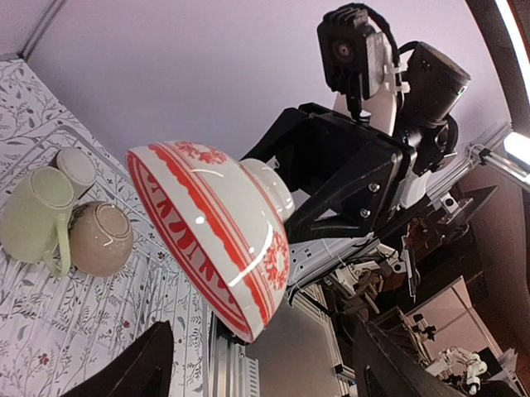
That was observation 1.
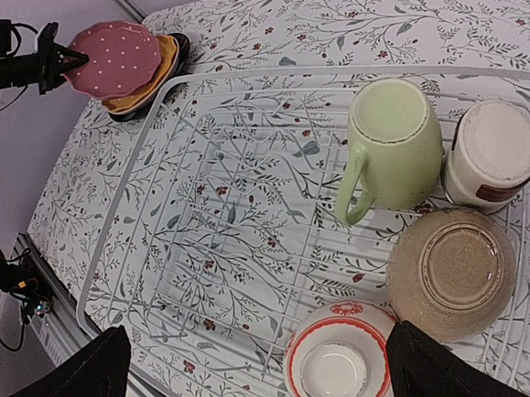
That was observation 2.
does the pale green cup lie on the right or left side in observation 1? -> left
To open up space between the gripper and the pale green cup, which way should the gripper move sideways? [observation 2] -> left
